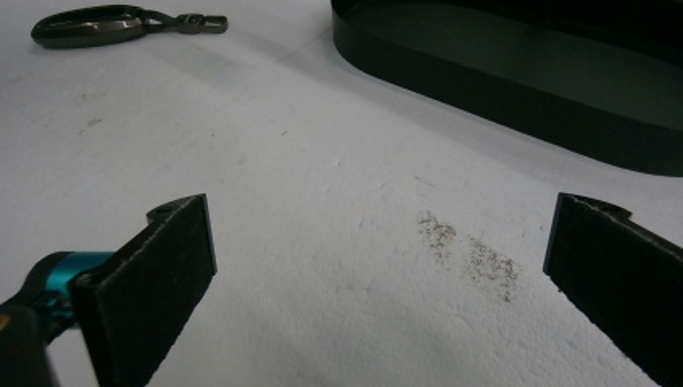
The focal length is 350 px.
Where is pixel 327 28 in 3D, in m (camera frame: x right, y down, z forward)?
(-0.011, -0.140, 0.296)

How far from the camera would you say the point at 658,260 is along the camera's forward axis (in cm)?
6.2

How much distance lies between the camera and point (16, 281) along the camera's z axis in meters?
0.157

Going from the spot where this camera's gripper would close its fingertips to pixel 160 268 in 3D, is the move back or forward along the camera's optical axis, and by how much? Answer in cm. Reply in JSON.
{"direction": "back", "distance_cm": 5.1}

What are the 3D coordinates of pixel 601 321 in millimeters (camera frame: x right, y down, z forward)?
(56, 28, 75)

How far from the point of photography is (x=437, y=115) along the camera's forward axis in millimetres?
221

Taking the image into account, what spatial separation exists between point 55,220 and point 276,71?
0.536 ft

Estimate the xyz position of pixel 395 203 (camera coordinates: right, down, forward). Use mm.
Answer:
(28, 6, 179)

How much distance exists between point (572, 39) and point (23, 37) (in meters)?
0.458

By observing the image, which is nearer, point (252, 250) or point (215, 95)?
point (252, 250)

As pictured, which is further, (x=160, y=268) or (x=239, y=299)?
(x=239, y=299)

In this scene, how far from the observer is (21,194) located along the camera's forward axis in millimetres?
190

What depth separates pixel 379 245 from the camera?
0.164 meters

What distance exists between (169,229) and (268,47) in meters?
0.249

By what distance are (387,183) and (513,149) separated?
0.255 ft

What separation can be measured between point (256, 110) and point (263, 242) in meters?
0.101

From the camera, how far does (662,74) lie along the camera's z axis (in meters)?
0.241

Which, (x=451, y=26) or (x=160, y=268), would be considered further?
(x=451, y=26)

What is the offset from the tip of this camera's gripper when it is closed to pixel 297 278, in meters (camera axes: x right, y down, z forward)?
(-0.028, 0.031, 0.042)

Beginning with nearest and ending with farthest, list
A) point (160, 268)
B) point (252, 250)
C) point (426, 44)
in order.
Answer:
point (160, 268), point (252, 250), point (426, 44)

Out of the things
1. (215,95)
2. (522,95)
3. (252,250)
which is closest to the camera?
(252,250)

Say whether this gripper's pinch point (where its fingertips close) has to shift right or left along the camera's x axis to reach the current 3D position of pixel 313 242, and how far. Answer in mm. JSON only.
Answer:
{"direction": "left", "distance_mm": 22}

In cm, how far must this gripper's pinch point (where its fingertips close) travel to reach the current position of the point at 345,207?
6.6

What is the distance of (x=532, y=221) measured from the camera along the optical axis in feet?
0.557

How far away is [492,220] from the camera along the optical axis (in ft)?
0.561

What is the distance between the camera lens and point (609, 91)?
0.758 feet

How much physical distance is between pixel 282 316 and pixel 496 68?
0.223m
